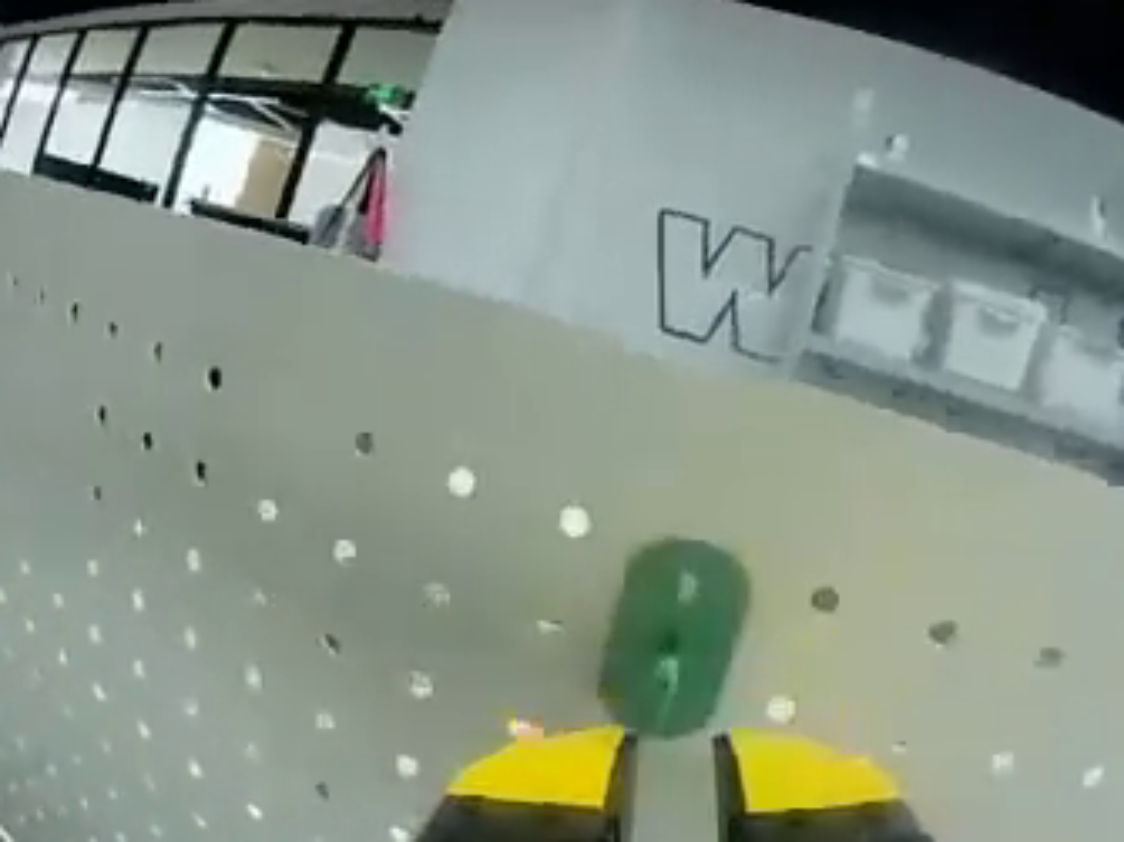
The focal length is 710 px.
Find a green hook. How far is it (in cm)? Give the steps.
Position in the image: (672, 632)
Opposite edges: (613, 621), (732, 655)
Span in pixels = √((732 − 613)² + (655 − 621)²) = 124 px
Physical span ≈ 2.5 cm
Depth = focal length × physical span ÷ span in pixels = 710 × 2.5 ÷ 124 = 14.3 cm
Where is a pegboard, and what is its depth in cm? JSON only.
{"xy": [223, 615], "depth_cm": 15.8}
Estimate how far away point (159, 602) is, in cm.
16.3
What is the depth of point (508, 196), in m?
2.57
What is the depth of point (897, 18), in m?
2.40
